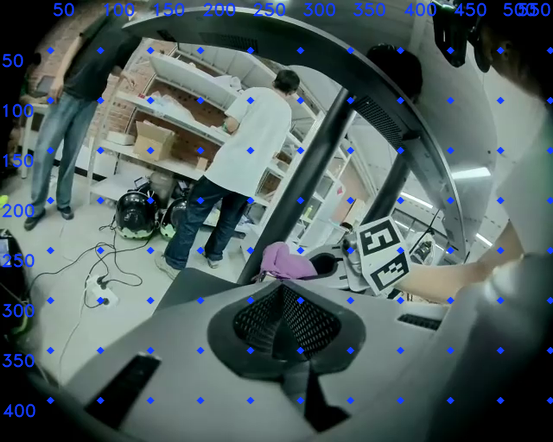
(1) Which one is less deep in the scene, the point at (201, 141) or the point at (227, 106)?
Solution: point at (227, 106)
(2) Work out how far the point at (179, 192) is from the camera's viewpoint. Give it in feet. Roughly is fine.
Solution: 3
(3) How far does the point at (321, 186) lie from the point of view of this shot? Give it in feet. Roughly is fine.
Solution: 8
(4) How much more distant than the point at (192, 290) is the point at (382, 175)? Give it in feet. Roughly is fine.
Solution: 10
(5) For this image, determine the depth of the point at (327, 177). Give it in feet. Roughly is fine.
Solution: 7
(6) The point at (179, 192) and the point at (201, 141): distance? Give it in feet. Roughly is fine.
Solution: 3
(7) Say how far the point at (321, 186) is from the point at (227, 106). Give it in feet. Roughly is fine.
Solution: 7
